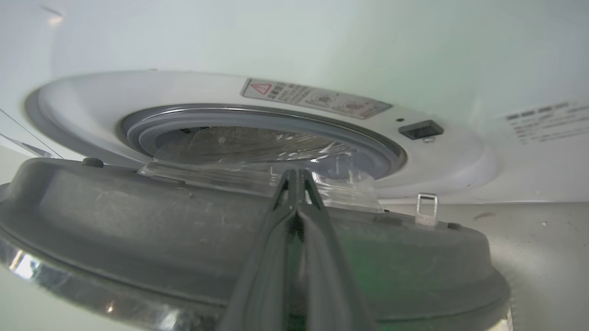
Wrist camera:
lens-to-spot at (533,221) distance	0.429m.
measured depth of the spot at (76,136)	0.254m.
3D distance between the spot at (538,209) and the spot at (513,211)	0.039m.
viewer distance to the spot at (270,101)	0.145m.
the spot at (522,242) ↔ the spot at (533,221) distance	0.045m.
